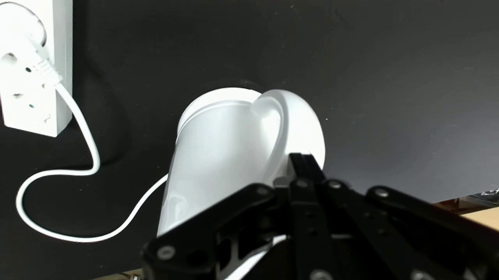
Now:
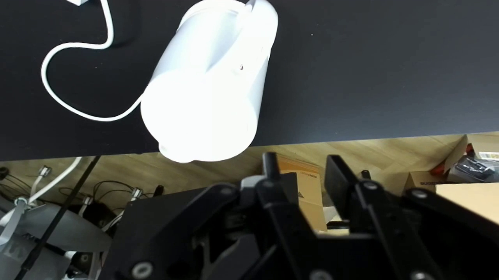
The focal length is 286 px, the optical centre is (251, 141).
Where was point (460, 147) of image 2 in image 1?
hidden
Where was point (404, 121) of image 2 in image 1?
[440, 186]
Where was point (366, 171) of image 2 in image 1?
hidden
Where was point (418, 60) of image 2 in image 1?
[448, 125]
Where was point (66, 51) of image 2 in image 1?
[44, 179]
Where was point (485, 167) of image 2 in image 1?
[497, 190]
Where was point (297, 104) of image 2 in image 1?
hidden
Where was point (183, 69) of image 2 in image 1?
hidden
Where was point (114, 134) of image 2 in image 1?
[108, 254]
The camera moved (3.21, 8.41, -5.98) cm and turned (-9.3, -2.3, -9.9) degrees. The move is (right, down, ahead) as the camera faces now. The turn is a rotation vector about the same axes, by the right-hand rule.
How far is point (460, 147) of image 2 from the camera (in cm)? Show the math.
Match in image 1: hidden, so can't triangulate
Estimated depth ≈ 151.8 cm
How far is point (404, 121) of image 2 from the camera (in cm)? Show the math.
Match in image 1: (440, 186)
Lens distortion: small
Corrected for the turn = (440, 186) rotated by (9.3, 2.3, 9.9) degrees = (446, 173)
Shift in y = 173 − 121 = 52 px
Pixels from centre = 173 − 141 = 32 px
Depth = (focal length × move down − pixels from centre × move ahead) ÷ shift = (286 × 8.41 − 32 × (-5.98)) ÷ 52 = (2405.26 − (-191.36)) ÷ 52 = 2596.62 ÷ 52 = 49.9 cm
